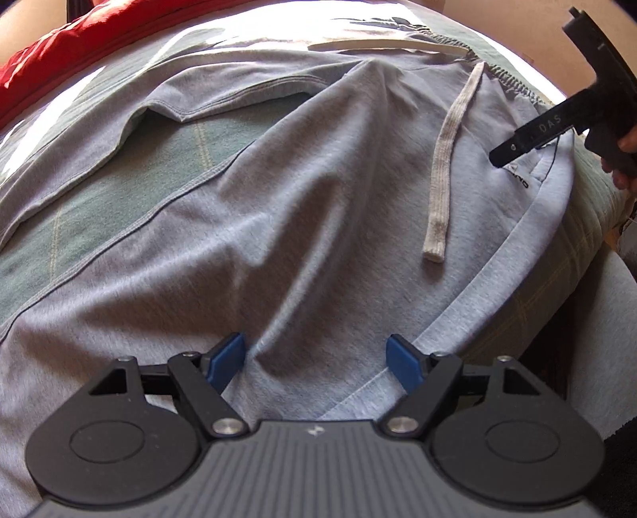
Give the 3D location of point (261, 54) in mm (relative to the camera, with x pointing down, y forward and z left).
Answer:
(-267, 296, 68)

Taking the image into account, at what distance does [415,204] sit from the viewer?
197 mm

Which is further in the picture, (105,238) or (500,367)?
(105,238)

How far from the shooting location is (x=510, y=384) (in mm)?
77

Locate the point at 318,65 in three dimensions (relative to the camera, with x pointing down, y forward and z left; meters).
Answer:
(-0.223, 0.271, -0.002)

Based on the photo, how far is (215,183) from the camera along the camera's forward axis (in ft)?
0.665

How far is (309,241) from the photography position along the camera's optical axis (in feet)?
0.525

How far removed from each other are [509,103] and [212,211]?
15.27 inches

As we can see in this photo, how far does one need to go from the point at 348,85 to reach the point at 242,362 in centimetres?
20.1

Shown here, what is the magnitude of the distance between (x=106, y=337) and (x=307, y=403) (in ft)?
0.413

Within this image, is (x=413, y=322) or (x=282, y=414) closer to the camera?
(x=282, y=414)

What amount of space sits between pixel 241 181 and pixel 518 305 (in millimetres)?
213

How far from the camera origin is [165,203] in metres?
0.190

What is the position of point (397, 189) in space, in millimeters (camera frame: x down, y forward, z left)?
(-56, 200, -57)

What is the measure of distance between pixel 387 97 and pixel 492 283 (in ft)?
0.571

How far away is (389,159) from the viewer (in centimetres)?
20.4

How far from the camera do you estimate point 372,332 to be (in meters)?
0.158

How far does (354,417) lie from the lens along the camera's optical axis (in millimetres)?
136

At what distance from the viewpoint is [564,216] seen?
0.205 metres

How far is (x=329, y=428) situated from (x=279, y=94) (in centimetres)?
27.6

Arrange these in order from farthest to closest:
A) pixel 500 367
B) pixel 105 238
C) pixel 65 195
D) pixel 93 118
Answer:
pixel 93 118
pixel 65 195
pixel 105 238
pixel 500 367

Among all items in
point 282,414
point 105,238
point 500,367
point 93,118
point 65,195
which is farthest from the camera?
point 93,118

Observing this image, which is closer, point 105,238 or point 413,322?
point 413,322
